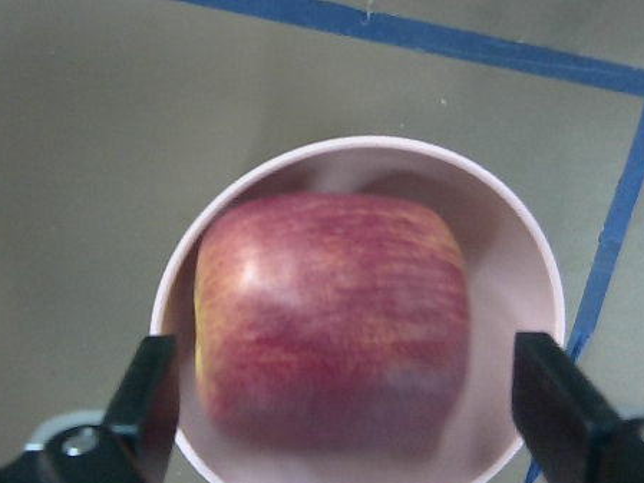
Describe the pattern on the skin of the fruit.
The skin is mostly red with yellowish streaks and patches.
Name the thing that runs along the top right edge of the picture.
Blue tape
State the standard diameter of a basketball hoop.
A standard basketball hoop is 18 inches, or about 46 centimeters, in diameter.
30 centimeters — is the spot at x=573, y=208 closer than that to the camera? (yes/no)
Yes
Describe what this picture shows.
A red apple sits in a pale pink bowl on a grayish surface marked with blue tape, with dark gripper fingers on either side.
